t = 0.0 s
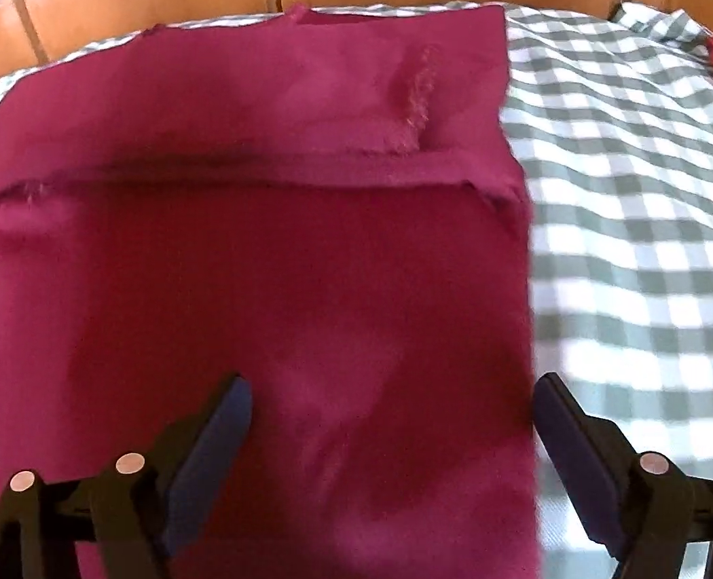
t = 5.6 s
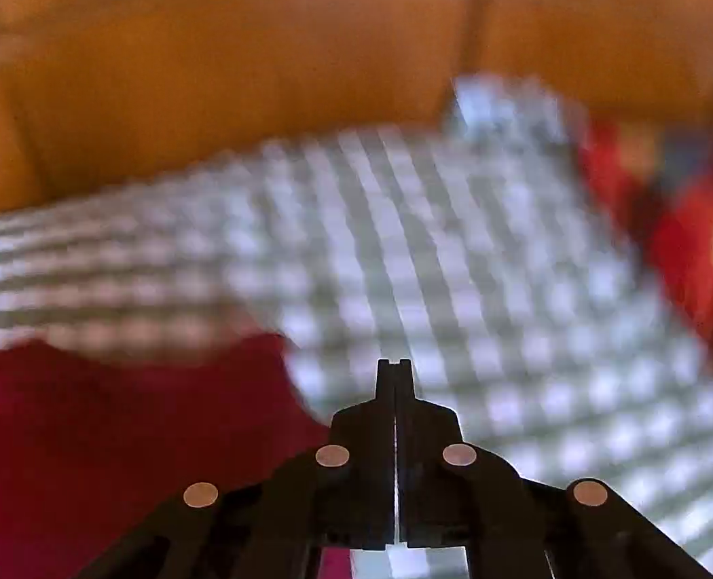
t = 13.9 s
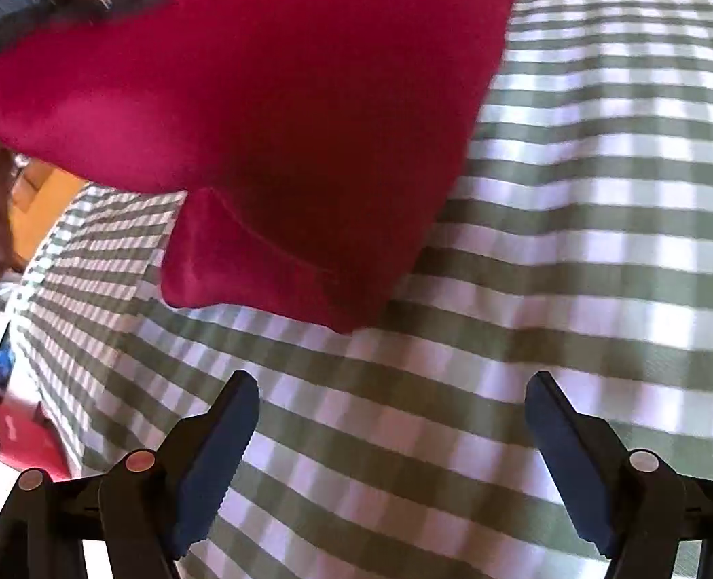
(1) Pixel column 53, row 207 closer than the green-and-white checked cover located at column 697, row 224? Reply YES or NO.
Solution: NO
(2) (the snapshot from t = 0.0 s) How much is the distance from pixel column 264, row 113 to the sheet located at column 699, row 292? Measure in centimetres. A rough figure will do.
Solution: 22 centimeters
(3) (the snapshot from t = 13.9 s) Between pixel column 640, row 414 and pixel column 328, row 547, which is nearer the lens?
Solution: Pixel column 640, row 414
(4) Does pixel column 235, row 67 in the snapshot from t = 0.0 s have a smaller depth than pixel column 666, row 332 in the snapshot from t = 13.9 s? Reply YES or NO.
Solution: NO
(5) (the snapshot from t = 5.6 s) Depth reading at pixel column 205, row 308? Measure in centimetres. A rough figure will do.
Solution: 19 centimeters
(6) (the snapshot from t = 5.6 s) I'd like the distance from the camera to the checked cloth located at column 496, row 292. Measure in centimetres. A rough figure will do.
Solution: 20 centimeters
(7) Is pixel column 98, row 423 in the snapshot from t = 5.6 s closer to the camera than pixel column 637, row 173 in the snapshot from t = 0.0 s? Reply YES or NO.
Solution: YES
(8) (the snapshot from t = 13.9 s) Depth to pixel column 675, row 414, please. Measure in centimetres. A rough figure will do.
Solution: 9 centimeters
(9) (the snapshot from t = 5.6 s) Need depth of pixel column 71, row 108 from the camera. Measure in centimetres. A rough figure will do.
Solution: 26 centimeters
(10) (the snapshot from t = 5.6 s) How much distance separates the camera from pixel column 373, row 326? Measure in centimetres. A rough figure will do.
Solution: 19 centimeters
